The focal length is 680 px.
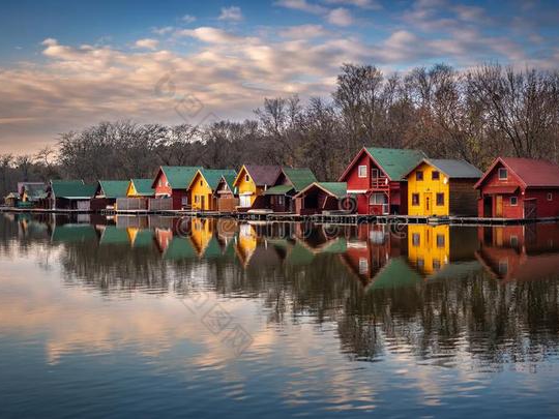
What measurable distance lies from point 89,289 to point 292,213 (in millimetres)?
50331

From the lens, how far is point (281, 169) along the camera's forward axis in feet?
260

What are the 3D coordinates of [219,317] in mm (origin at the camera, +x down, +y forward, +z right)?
(2858, 18035, -1579)

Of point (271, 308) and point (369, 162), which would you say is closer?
point (271, 308)

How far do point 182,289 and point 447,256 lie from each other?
534 inches

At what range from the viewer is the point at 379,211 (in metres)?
65.8

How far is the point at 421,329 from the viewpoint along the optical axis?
622 inches

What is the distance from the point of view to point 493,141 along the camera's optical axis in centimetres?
7392

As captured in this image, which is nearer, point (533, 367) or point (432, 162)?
point (533, 367)

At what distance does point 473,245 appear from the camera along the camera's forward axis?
3596cm

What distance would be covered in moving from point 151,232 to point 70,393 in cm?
4266

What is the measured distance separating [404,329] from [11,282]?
1636 cm

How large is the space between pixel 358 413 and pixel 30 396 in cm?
552

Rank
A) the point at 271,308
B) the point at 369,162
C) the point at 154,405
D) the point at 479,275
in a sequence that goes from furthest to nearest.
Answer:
1. the point at 369,162
2. the point at 479,275
3. the point at 271,308
4. the point at 154,405

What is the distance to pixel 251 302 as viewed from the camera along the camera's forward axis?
65.5 feet

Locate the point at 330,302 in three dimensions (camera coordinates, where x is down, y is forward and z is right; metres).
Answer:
(2.70, 19.65, 1.49)

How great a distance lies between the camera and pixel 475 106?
240 feet

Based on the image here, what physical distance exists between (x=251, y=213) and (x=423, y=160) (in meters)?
22.8

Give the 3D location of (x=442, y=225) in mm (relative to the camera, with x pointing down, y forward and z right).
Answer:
(1262, 54841, 13246)

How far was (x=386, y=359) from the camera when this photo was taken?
1324 centimetres

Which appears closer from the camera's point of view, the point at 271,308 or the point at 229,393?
the point at 229,393

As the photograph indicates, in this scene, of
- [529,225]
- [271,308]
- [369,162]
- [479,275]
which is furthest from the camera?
[369,162]

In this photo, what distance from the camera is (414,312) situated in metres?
17.7
